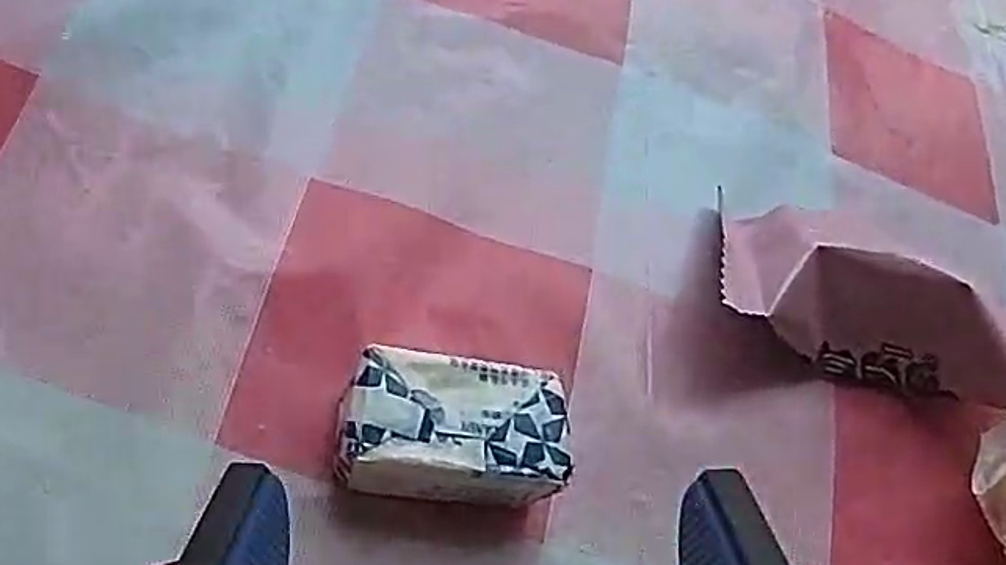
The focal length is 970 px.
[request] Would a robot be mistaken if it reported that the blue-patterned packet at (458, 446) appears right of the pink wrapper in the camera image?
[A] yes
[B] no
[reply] [A]
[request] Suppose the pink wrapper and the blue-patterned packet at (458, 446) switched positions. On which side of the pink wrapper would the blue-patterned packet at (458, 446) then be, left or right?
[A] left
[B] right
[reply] [B]
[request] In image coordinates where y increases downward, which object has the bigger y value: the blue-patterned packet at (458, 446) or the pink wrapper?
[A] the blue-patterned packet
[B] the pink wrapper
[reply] [A]
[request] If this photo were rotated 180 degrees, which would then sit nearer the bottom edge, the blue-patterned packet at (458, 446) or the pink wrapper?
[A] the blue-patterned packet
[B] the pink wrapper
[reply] [B]
